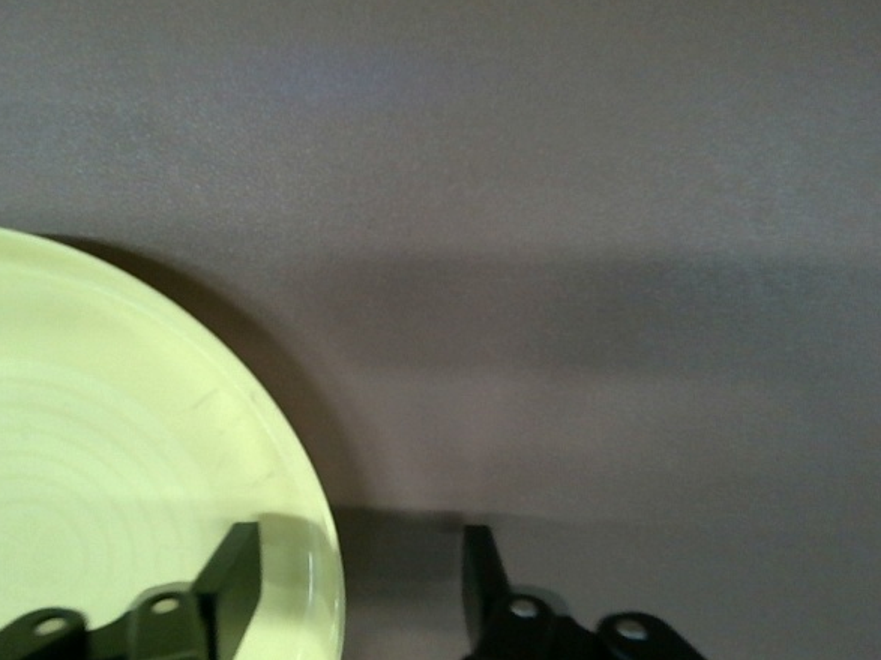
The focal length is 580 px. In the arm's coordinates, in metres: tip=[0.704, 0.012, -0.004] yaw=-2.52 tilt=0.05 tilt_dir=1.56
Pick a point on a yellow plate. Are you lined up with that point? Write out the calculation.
Yellow plate: at (98, 438)
Going straight down, the gripper lands at: (366, 554)
Gap right in the image ≈ -0.071 m
Gap up in the image ≈ 0.036 m
Image right, in the arm's axes = (cos(yaw), sin(yaw)) = (cos(-2.52), sin(-2.52)) = (-0.813, -0.582)
Image up, in the arm's axes = (-sin(yaw), cos(yaw)) = (0.582, -0.813)
Move = gap right * image right + gap up * image up = -0.071 * (-0.813, -0.582) + 0.036 * (0.582, -0.813) = (0.079, 0.012) m
Goal = tip + move = (0.704, 0.012) + (0.079, 0.012) = (0.783, 0.024) m
Distance to move = sqrt(0.079^2 + 0.012^2) = 0.080 m
Lined up (within 0.02 m)? 0.080 >= 0.02, so no
